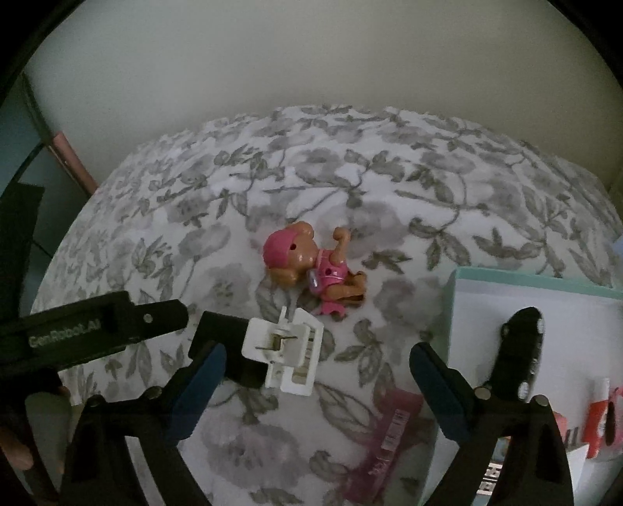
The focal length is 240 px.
What's the depth of the spot at 197,460 in this frame in cm? Just the number.
12.4
What's the range from the camera to the spot at 264,405 in cm? Just the number.
14.3
So how far away from us is the spot at 210,422 in this picture in cm? Just the number.
14.0
hey which is further back, the spot at 234,415 or the spot at 398,115
spot at 398,115
Estimate depth: the spot at 435,124. Report lengths in cm. Just the number.
27.3
